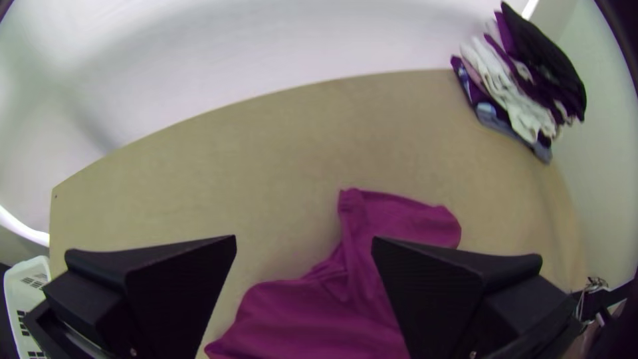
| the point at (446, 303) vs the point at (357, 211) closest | point at (446, 303) |
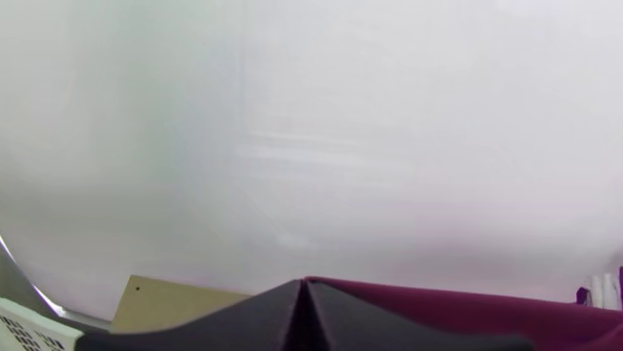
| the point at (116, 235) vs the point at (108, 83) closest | point at (108, 83) |
